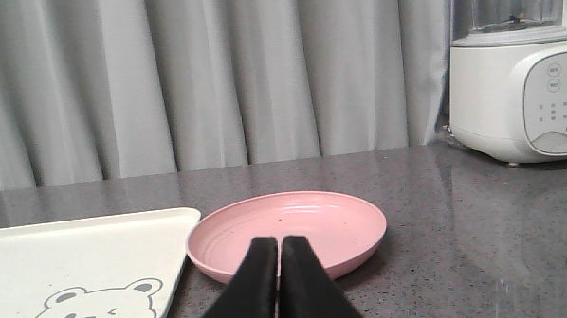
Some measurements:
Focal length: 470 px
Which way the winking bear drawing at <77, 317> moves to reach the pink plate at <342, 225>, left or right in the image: right.
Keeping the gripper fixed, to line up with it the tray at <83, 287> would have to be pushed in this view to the right.
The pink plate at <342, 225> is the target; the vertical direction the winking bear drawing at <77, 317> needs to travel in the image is up.
